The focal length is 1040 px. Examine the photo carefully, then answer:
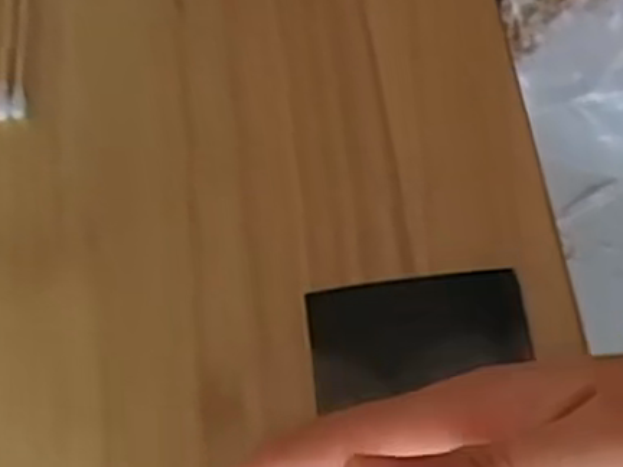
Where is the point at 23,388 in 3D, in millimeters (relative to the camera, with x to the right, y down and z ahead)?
(-77, 42, 280)

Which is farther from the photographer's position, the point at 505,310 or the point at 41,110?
the point at 41,110

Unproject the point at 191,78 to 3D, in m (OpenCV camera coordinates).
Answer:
(-0.036, -0.047, 0.323)

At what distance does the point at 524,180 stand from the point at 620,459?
134mm

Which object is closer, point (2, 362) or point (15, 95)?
point (2, 362)

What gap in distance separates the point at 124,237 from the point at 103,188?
0.058 ft

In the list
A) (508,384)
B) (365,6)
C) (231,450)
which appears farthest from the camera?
(365,6)

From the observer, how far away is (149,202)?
11.91 inches

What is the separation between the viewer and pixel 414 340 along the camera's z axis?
0.932 feet

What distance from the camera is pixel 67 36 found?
0.326m

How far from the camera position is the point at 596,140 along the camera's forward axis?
0.745 m

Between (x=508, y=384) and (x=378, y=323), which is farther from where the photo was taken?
(x=378, y=323)

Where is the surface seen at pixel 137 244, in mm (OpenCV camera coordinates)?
(-49, 3, 295)

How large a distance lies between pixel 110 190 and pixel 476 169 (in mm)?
107

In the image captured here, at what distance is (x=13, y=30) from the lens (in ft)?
1.076

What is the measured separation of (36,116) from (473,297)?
0.459ft

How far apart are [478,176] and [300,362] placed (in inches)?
3.08

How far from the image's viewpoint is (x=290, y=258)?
11.62 inches

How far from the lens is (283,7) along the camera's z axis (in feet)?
1.101

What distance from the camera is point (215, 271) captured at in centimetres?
29.1

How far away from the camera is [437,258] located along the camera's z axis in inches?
11.64

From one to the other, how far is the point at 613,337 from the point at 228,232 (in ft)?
1.933

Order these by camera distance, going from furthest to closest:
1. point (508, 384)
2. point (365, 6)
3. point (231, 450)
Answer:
point (365, 6)
point (231, 450)
point (508, 384)
